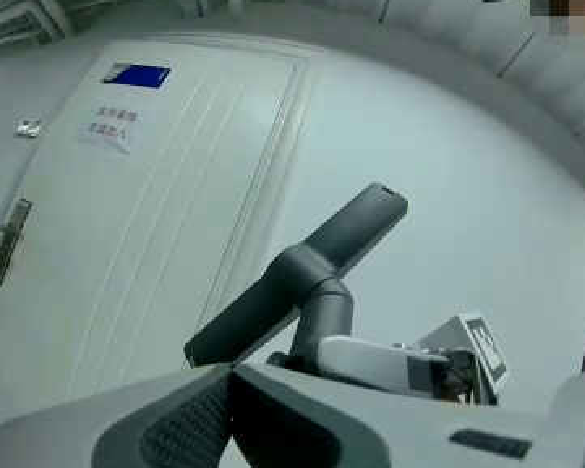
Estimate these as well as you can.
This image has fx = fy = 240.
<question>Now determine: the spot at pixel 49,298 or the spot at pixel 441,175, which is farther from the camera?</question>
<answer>The spot at pixel 441,175.</answer>
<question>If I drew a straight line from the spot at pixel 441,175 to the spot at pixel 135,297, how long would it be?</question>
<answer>1106 millimetres.</answer>
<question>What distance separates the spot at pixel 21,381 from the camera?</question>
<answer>418 millimetres.</answer>
